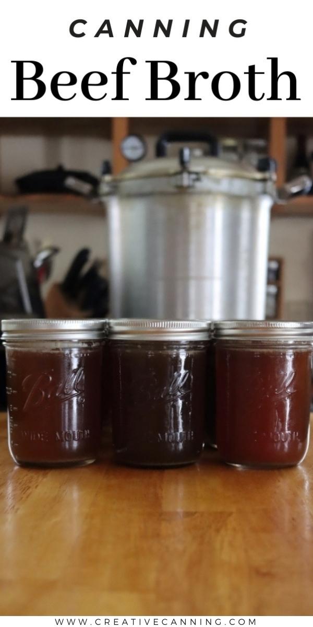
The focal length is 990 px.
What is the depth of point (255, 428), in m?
0.875
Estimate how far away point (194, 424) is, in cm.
89.0
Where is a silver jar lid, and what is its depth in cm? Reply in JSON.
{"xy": [158, 329], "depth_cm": 88.3}
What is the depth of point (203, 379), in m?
0.906
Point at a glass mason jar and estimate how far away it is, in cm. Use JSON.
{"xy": [158, 390], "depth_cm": 87.8}
